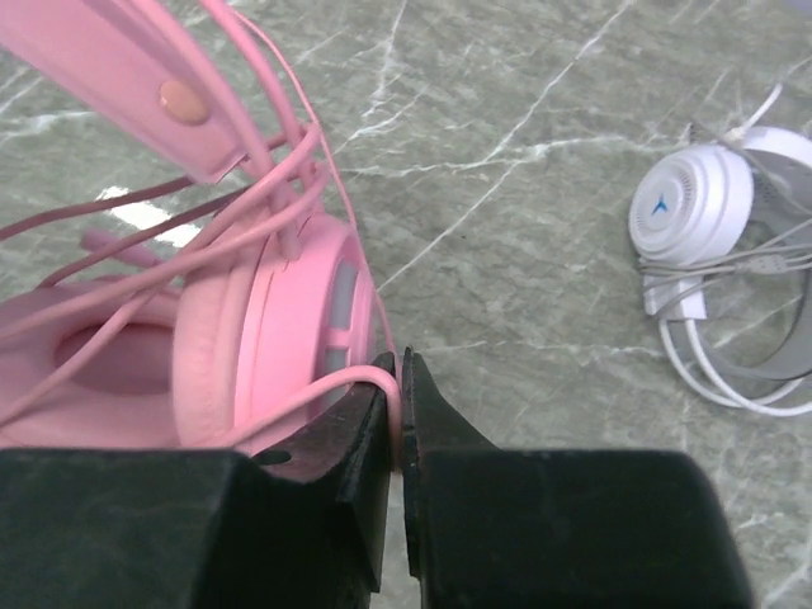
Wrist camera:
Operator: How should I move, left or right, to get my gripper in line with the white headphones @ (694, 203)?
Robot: Right
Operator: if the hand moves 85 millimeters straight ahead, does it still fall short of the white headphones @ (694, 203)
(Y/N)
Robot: Y
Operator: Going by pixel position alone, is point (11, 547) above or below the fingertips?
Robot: Below
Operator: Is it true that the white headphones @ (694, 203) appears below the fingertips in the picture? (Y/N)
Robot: N
